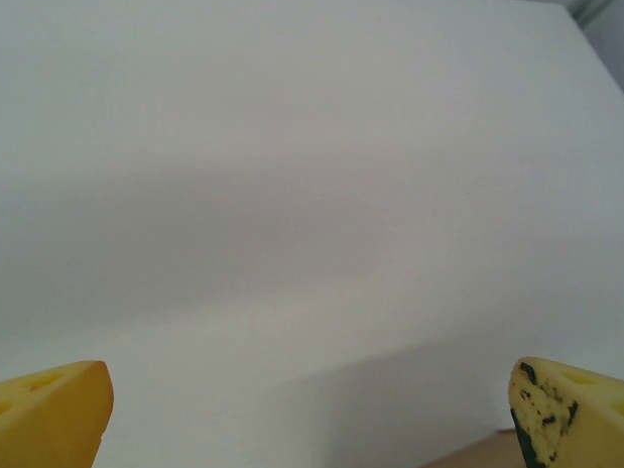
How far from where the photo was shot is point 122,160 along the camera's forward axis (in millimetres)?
294

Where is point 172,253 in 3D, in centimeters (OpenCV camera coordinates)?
(-9.9, 1.4, 27.8)

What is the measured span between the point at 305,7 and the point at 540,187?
32.9 cm

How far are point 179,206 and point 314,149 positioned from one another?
0.431 feet

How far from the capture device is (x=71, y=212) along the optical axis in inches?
10.52

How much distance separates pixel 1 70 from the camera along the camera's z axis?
293mm

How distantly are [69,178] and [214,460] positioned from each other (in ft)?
0.702

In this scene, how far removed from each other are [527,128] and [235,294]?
0.408 meters

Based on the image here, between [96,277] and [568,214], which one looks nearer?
[96,277]

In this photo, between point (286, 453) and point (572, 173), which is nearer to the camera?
point (286, 453)

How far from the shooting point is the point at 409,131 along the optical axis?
40.9cm

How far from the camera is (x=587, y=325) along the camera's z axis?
0.377 meters

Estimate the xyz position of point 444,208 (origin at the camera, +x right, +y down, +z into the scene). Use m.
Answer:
(0.126, -0.025, 0.380)

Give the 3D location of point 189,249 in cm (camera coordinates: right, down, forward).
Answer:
(-8.9, 1.1, 28.3)

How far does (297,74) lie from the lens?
0.391 m

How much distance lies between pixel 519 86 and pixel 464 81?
0.091m

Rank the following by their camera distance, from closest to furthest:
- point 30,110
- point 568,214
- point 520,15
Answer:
point 30,110 → point 568,214 → point 520,15

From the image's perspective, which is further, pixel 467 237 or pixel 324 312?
pixel 467 237

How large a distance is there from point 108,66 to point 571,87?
579mm

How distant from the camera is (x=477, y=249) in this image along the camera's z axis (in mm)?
372

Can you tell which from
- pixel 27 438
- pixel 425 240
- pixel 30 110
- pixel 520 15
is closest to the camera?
pixel 27 438

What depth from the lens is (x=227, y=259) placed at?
0.950 feet

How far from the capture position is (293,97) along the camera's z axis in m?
0.377
